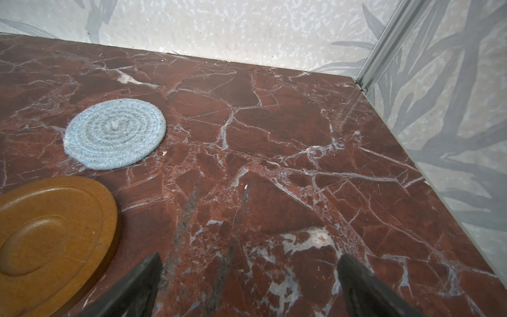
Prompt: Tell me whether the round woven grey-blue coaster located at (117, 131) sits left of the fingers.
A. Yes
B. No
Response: A. Yes

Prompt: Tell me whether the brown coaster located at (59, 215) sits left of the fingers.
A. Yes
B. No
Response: A. Yes

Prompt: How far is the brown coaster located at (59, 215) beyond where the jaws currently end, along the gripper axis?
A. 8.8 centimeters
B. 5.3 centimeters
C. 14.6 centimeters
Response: B. 5.3 centimeters

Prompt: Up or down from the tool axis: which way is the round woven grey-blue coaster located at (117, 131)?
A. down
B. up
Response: B. up

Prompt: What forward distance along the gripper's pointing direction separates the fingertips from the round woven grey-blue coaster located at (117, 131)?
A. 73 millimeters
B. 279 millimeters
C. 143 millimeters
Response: C. 143 millimeters

